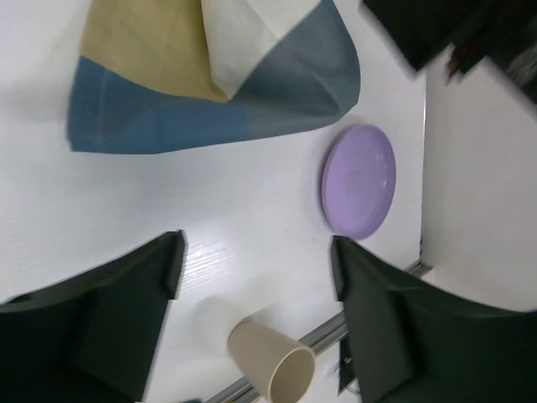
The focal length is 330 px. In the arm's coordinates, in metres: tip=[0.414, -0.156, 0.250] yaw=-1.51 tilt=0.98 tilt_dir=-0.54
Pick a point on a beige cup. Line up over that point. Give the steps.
Beige cup: at (284, 373)
Where the gripper would land: (111, 197)
Gap right in the picture ~ 0.183 m
Gap up in the picture ~ -0.237 m
Picture right, in the arm's axes = (cos(yaw), sin(yaw)) = (cos(-1.51), sin(-1.51)) = (0.061, -0.998)
Picture up, in the arm's axes = (-sin(yaw), cos(yaw)) = (0.998, 0.061)
Move = gap right * picture right + gap up * picture up = 0.183 * (0.061, -0.998) + (-0.237) * (0.998, 0.061) = (-0.225, -0.197) m
New position = tip + move = (0.414, -0.156) + (-0.225, -0.197) = (0.189, -0.353) m
Distance to move = sqrt((-0.225)**2 + (-0.197)**2) = 0.299 m
Lined up before the move (within 0.02 m)? 0.299 >= 0.02, so no
